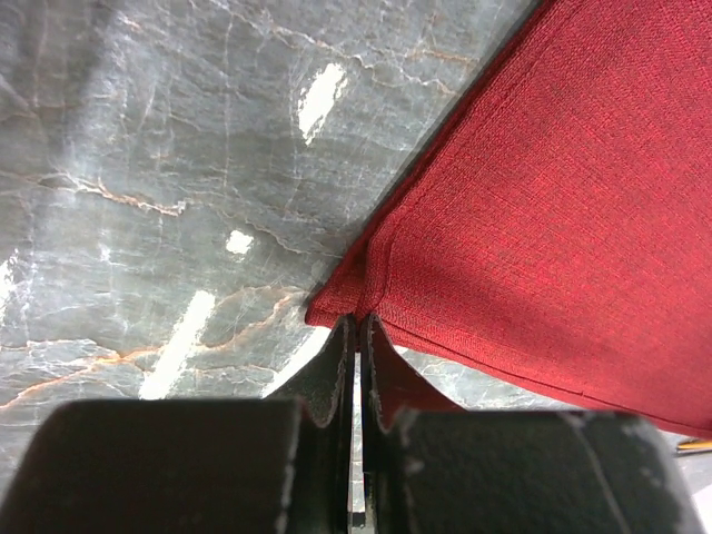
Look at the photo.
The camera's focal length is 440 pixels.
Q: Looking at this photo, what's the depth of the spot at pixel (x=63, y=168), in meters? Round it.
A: approximately 0.11 m
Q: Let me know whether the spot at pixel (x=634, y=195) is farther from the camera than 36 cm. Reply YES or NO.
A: NO
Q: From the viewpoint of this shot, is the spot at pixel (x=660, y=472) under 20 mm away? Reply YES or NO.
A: NO
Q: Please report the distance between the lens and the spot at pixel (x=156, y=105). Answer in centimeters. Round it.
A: approximately 11 cm
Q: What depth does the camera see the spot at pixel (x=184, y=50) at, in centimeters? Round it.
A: approximately 10 cm
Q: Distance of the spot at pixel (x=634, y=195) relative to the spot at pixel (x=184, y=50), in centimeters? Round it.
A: approximately 17 cm
